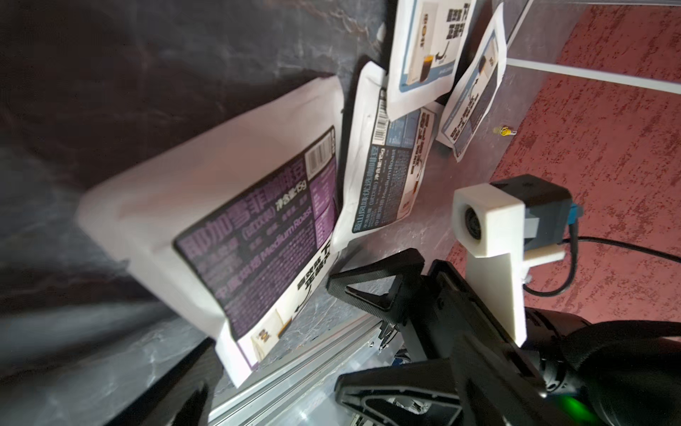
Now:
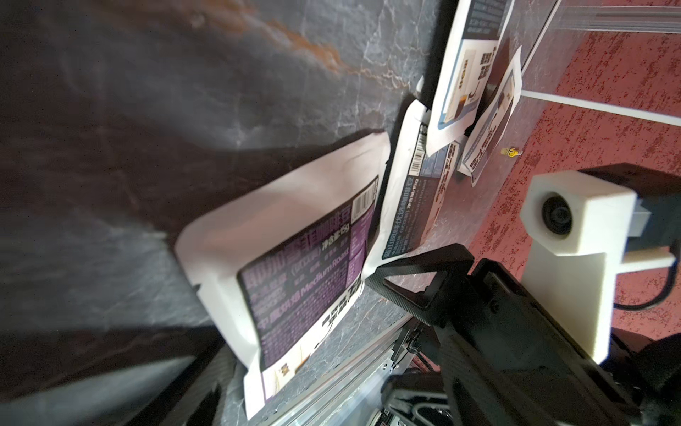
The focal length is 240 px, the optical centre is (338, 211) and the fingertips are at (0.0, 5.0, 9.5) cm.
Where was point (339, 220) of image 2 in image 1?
[291, 176]
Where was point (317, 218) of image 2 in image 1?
[263, 176]
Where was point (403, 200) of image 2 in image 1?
[368, 170]
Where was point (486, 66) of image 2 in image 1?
[455, 24]
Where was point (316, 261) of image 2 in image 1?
[273, 222]
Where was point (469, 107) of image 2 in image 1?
[438, 70]
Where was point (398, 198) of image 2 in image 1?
[363, 169]
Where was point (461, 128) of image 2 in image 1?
[433, 95]
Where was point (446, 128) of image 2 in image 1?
[410, 92]
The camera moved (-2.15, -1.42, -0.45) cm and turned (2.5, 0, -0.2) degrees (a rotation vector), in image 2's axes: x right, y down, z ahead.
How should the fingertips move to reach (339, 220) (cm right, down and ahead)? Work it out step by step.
Same point in image 1: (291, 176)
Lens distortion: small
With the camera's turn undone = (291, 176) rotated by (-2.5, 0, 0.2) degrees = (291, 186)
Disparity in x = 291 - 339 = -48 px
Pixels from centre = 291 - 338 = -47 px
Depth = (focal length × move right - pixels from centre × move ahead) / disparity = (240 × (-2.15) - (-47) × (-0.45)) / (-48) = (-516 - 21.15) / (-48) = -537.15 / (-48) = 11.2 cm
Right of the camera = (x - centre x) × depth / focal length = (339 - 338) × 11.2 / 240 = 0.0 cm
Down from the camera = (y - centre y) × depth / focal length = (220 - 211) × 11.2 / 240 = 0.4 cm
From the fingertips = (right, down, depth) - fingertips = (0.0, 0.4, 11.2) - (0.0, 5.0, 9.5) = (0.0, -4.6, 1.7) cm
Would the fingertips close on that exact spot? no
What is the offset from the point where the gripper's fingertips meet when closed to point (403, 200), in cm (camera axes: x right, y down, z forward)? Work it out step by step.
Same point in image 1: (368, 170)
Lens distortion: small
With the camera's turn undone = (368, 170) rotated by (-2.5, 0, 0.2) degrees = (368, 181)
Disparity in x = 368 - 403 = -35 px
Pixels from centre = 368 - 338 = 30 px
Depth = (focal length × move right - pixels from centre × move ahead) / disparity = (240 × (-2.15) - 30 × (-0.45)) / (-35) = (-516 - (-13.5)) / (-35) = -502.5 / (-35) = 14.4 cm
Right of the camera = (x - centre x) × depth / focal length = (403 - 338) × 14.4 / 240 = 3.9 cm
Down from the camera = (y - centre y) × depth / focal length = (200 - 211) × 14.4 / 240 = -0.7 cm
From the fingertips = (right, down, depth) - fingertips = (3.9, -0.7, 14.4) - (0.0, 5.0, 9.5) = (3.9, -5.7, 4.9) cm
Would the fingertips close on that exact spot? no
